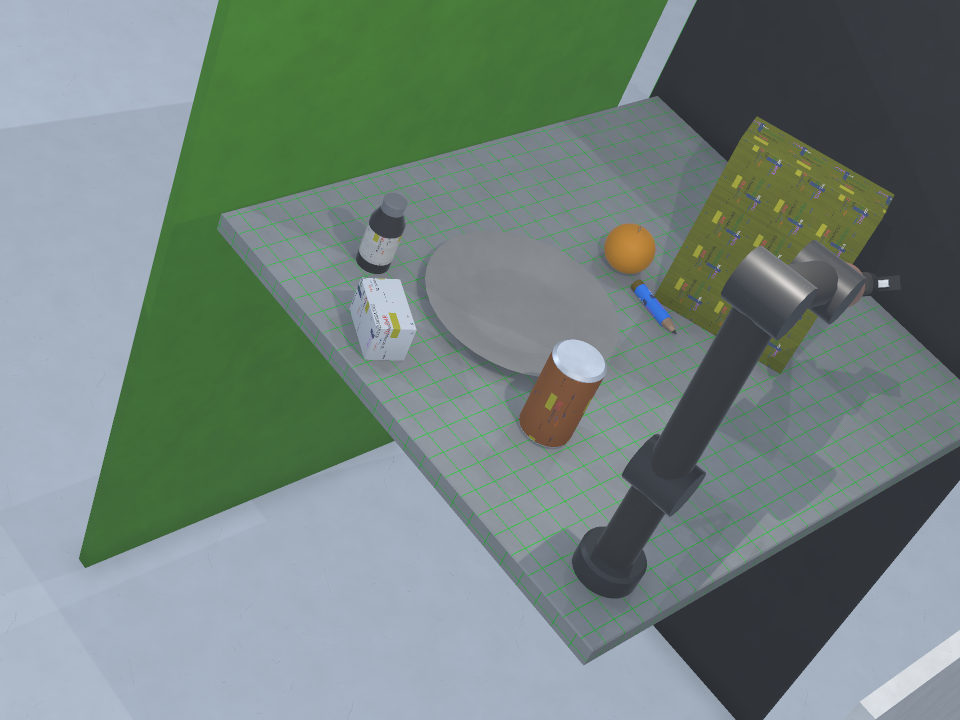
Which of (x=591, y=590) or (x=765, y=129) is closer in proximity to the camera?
(x=591, y=590)

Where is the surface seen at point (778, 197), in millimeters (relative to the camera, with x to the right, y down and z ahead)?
(366, -199, 1971)

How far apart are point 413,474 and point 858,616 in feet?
2.896

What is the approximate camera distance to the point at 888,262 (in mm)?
2262

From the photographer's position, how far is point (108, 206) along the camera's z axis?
123.46 inches

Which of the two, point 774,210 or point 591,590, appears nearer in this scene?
point 591,590

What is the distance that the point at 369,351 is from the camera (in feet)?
6.139

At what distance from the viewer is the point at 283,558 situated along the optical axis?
8.807 ft

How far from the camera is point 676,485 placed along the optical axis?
5.335 feet

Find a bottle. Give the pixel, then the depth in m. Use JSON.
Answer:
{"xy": [382, 235], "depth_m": 1.947}

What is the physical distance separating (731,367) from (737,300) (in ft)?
0.269

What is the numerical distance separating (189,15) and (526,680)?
180.1cm

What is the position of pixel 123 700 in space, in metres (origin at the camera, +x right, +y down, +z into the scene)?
(-0.533, 0.509, 2.407)

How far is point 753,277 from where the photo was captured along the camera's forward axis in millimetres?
1427

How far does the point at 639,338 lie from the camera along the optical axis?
2.069m

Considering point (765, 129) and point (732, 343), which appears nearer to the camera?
point (732, 343)

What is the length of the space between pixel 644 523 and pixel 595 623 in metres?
0.126

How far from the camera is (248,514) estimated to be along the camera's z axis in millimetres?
2724
